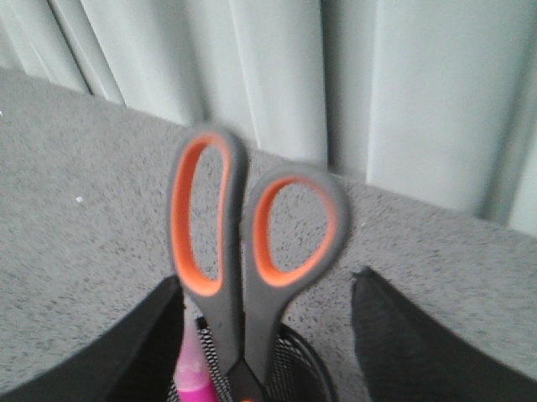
Which side would I find the pen seen at [192, 380] on relative to my fingers, left or right? Reply in plain English.
Measured against the claw, the pen seen at [192, 380] lies left.
From the wrist camera, does the bin seen at [299, 372] show up left or right of the gripper? Reply in plain English.
Relative to the end effector, the bin seen at [299, 372] falls on the right.
how far forward along the tool axis is the scissors seen at [251, 251] relative to the finger tips
Reply in plain English.
Along where the gripper points, the separation between its tips and the scissors seen at [251, 251] is 0.026 m.
Compute the depth of the bin seen at [299, 372] in camera coordinates. Reply in plain English.
From the lens, the bin seen at [299, 372] is about 0.172 m away.
